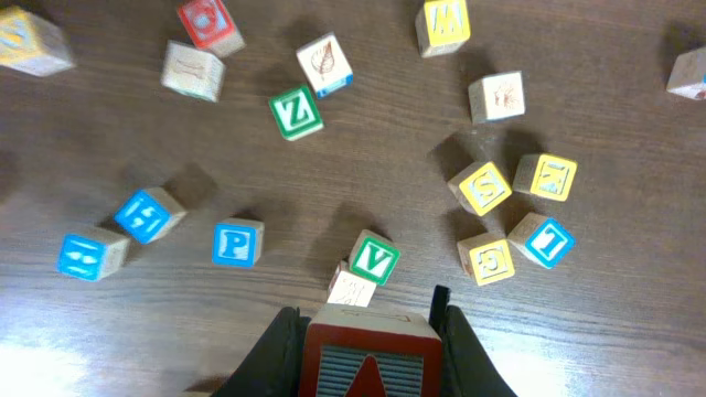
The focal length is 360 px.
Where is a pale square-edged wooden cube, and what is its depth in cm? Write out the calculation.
Location: (194, 70)
Edges: (165, 64), (222, 79)
Span in pixels = sqrt((222 - 165)**2 + (79 - 64)**2) = 59 px
True span ~ 4.1 cm
Distance from the camera = focal length * true span / span in pixels = 360 * 4.1 / 59 = 25.0 cm
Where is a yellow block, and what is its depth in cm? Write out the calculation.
Location: (555, 172)
Edges: (548, 197), (559, 158)
Span in pixels = sqrt((559 - 548)**2 + (197 - 158)**2) = 41 px
True span ~ 3.1 cm
Distance from the camera = focal length * true span / span in pixels = 360 * 3.1 / 41 = 27.2 cm
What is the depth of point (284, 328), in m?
0.076
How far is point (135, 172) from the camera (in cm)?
28.8
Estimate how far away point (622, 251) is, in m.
0.314
